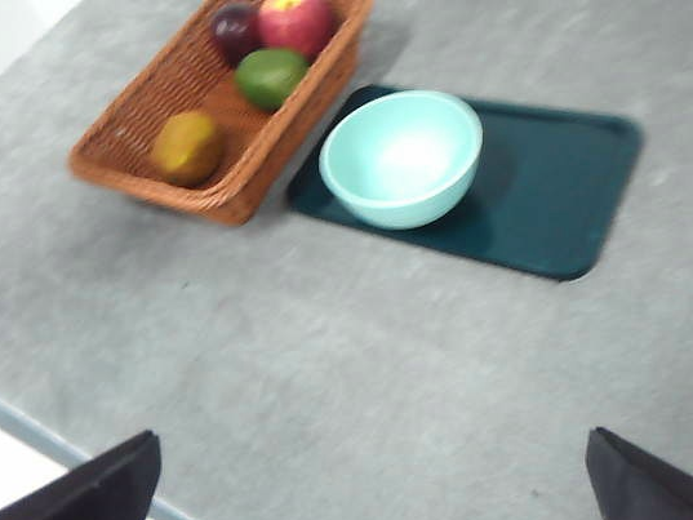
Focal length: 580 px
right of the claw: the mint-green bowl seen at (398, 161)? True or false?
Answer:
true
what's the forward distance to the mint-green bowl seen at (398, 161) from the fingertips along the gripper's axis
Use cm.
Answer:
39.4 cm
